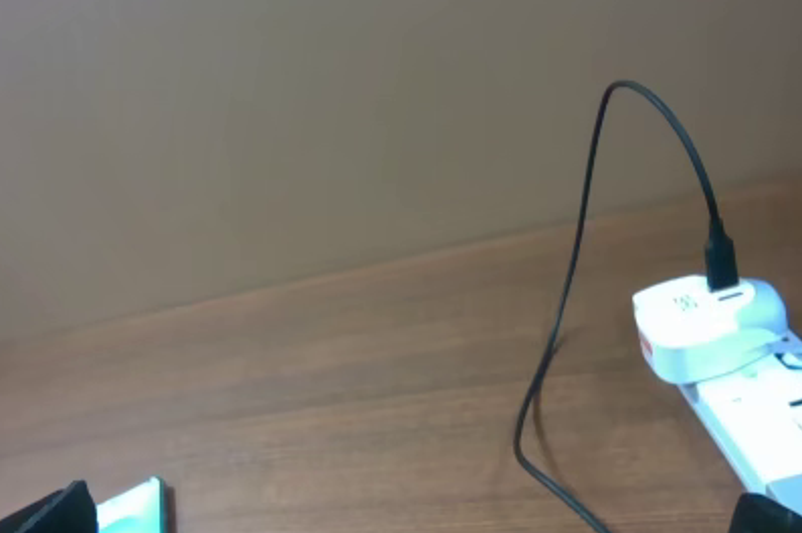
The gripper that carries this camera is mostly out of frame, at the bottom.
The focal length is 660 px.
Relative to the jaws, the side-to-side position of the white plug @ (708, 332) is six inches to the right.
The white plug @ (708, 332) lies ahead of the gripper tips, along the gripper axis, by eight inches.
